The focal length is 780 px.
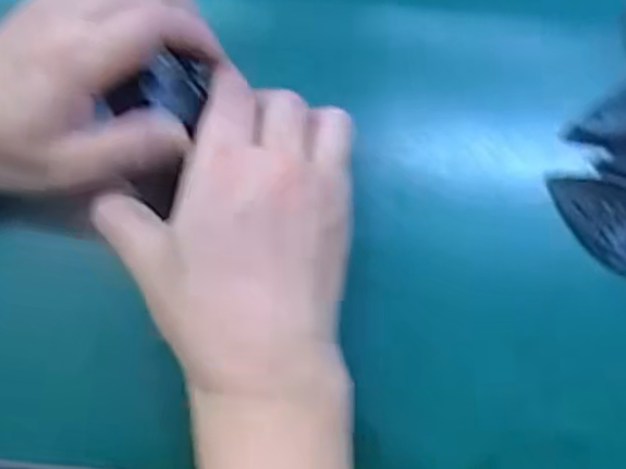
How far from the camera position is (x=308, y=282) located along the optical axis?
33.2 cm

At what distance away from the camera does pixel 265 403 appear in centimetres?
31.5

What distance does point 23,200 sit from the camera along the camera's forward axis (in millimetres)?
388

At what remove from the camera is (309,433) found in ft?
1.03

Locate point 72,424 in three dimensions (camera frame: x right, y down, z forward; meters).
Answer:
(-0.120, 0.094, 0.414)

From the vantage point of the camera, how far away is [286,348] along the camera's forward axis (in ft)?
1.05

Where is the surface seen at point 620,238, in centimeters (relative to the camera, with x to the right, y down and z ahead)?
(15.2, 0.1, 37.9)

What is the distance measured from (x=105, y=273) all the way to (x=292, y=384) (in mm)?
132

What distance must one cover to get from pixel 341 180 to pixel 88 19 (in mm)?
135

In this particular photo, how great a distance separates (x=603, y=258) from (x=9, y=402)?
0.30 m

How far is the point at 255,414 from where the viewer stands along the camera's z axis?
31.4 cm

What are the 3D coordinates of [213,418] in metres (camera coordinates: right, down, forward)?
(-0.038, 0.070, 0.317)

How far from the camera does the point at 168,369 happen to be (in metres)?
0.41

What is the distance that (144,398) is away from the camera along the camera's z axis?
410mm

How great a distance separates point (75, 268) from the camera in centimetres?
40.0

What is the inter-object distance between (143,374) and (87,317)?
0.132ft
